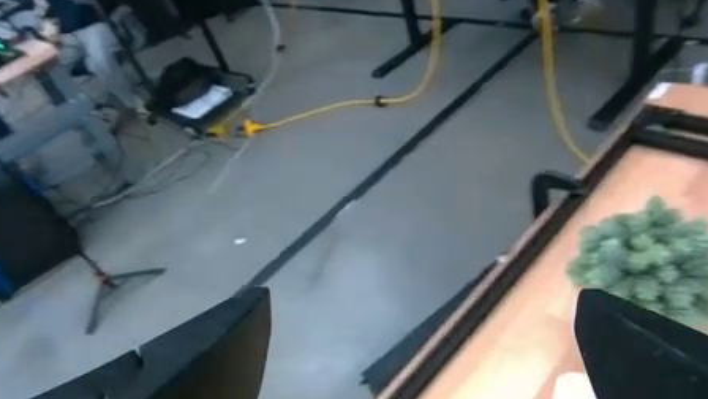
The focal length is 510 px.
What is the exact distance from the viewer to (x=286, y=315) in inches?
74.46

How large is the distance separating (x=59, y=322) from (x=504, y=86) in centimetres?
243.4

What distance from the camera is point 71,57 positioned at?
3447mm

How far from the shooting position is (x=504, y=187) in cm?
211.0

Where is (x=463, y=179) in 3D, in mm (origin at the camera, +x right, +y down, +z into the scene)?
(475, -84, 2217)

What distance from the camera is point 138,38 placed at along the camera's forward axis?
378.3cm

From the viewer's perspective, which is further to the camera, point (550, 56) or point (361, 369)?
point (550, 56)

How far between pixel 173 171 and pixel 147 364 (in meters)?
3.110

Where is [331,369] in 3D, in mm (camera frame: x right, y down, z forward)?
(-75, 559, 1660)

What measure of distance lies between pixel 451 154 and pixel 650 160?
1640 mm

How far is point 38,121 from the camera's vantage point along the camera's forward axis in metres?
2.598

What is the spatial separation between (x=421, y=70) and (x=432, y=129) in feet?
2.237

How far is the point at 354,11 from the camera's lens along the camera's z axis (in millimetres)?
4227

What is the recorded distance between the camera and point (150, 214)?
270.0 centimetres

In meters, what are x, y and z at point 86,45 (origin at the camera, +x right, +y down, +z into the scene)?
(-1.790, -1.027, 3.458)

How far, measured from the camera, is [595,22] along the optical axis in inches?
116.64

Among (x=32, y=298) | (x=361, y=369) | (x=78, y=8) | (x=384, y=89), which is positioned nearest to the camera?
(x=361, y=369)

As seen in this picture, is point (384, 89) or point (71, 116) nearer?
point (71, 116)

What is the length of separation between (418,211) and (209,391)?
208.3 cm

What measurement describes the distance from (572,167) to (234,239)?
4.921ft

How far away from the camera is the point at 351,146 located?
267.1cm

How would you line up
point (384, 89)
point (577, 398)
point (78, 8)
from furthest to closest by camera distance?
point (78, 8) → point (384, 89) → point (577, 398)
